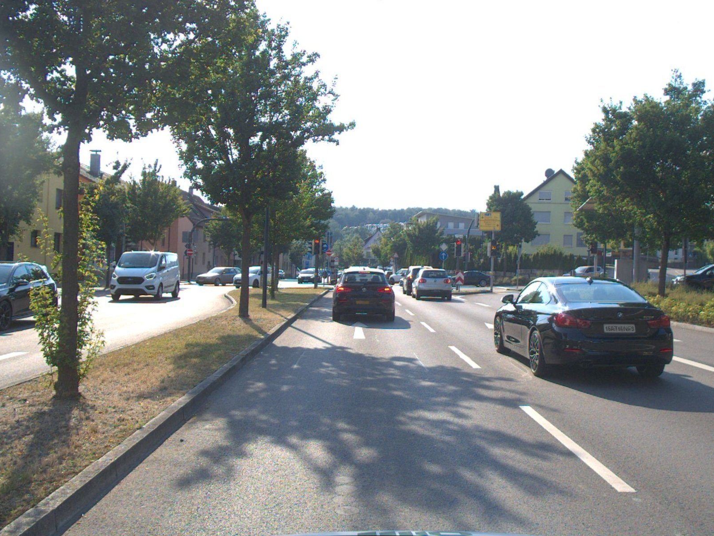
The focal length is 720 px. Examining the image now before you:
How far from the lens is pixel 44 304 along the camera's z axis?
7.24 meters

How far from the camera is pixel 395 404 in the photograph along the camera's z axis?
8.04 m

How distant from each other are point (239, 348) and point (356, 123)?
8.38 meters

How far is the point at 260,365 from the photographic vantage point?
36.7 ft

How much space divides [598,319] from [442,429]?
131 inches

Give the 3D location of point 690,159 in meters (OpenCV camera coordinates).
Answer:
(11.52, -3.58, 24.57)

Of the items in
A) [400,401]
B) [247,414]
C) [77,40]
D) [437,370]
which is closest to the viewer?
[77,40]

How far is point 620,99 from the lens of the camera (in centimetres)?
2648

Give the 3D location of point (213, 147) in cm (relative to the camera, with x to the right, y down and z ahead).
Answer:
(-328, -263, 1657)

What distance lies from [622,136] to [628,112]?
3.06 ft

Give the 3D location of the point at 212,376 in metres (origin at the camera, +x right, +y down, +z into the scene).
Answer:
(-1.81, 1.30, 9.10)

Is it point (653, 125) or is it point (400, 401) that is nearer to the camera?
point (400, 401)

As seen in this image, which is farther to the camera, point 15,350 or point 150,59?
point 15,350

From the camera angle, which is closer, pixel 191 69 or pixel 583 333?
pixel 191 69

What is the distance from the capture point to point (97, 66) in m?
6.14

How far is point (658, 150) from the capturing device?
2468 centimetres

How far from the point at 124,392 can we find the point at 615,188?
77.9 feet

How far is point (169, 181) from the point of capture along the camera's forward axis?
181 ft

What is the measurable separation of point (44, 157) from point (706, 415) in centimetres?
3034

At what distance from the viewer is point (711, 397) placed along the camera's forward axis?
28.2 ft

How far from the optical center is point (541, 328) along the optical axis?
10380 millimetres

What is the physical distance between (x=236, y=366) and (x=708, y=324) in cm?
1307

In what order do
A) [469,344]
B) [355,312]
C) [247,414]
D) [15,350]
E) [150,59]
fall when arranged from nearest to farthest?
1. [150,59]
2. [247,414]
3. [15,350]
4. [469,344]
5. [355,312]
